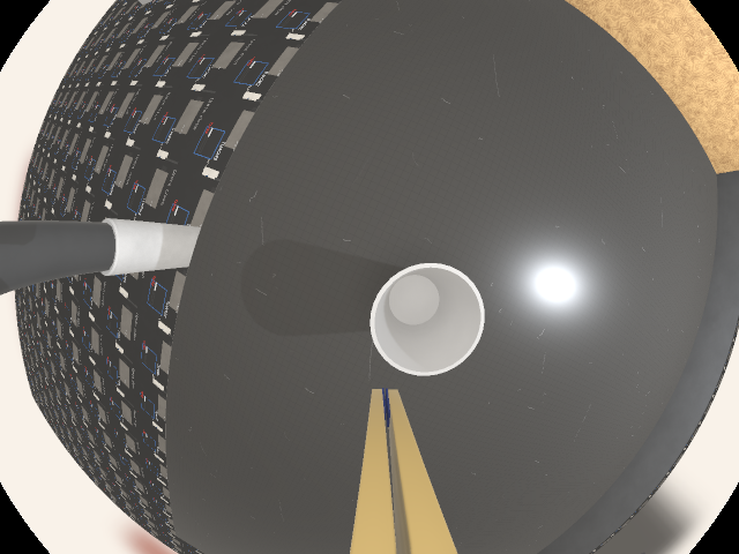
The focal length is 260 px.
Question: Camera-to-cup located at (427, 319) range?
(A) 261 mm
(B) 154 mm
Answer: (A)

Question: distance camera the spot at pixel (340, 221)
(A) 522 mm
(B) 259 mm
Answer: (B)

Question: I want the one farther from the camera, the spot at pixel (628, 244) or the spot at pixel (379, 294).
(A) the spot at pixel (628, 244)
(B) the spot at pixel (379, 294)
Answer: (A)

